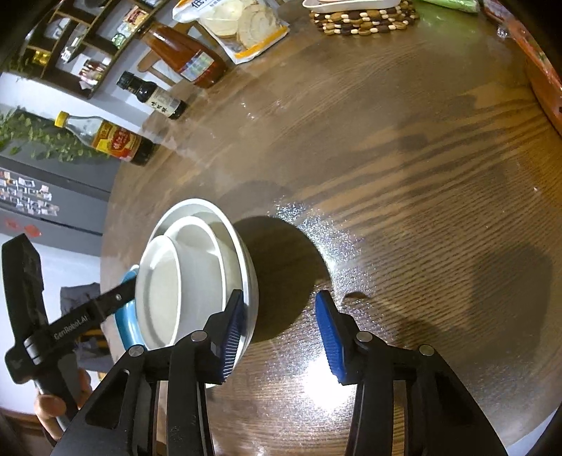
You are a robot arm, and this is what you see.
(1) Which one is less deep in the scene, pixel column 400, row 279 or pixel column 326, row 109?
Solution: pixel column 400, row 279
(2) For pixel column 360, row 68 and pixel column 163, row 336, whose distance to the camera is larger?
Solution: pixel column 360, row 68
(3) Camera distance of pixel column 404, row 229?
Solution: 12.4 centimetres
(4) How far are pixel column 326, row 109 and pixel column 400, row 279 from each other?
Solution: 15.9 centimetres
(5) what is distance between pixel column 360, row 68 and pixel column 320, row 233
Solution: 18.1 centimetres
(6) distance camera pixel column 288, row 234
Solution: 16.9 centimetres
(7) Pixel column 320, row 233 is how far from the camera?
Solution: 15.6 centimetres
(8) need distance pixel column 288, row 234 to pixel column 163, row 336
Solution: 12.8 centimetres
